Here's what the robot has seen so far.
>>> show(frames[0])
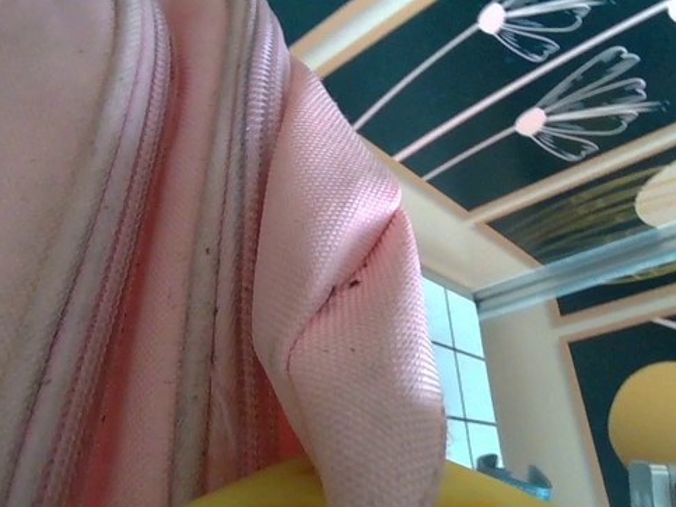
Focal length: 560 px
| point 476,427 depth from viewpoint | 76.6 centimetres |
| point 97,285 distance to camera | 9.7 centimetres |
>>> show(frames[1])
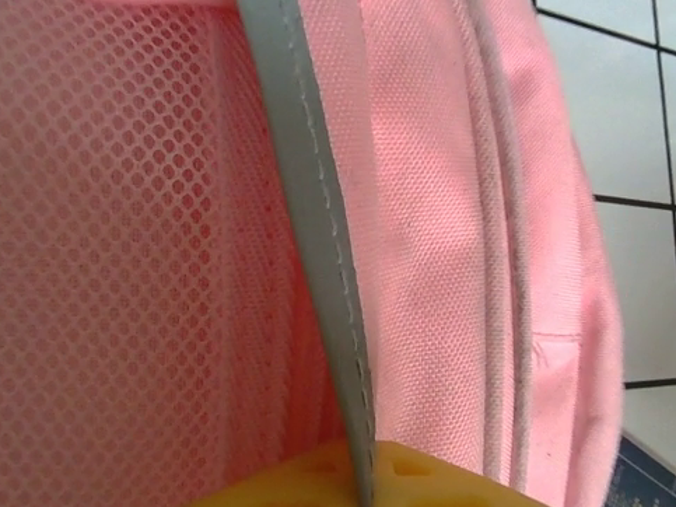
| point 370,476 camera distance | 7.3 centimetres |
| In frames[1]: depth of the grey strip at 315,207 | 7.9 centimetres |
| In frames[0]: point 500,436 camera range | 82.1 centimetres |
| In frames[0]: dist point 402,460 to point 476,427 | 75.8 centimetres |
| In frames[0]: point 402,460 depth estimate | 6.4 centimetres |
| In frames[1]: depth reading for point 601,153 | 30.1 centimetres |
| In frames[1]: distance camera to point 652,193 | 31.4 centimetres |
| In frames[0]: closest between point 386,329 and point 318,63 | point 386,329 |
